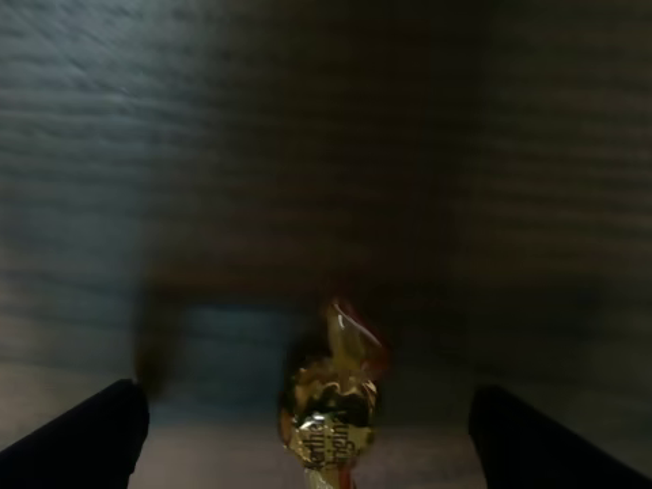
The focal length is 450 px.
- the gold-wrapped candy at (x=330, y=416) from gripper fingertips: 0.013 metres
